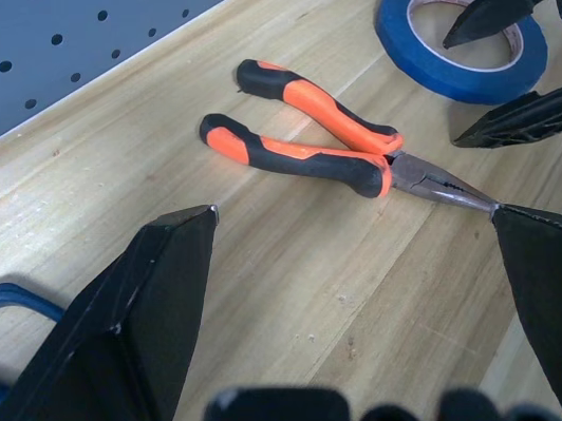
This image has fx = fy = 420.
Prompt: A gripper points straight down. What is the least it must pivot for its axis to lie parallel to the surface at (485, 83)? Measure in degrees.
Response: 85

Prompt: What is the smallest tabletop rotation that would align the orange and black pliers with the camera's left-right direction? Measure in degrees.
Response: 27

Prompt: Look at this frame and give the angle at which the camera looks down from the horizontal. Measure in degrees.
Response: 64

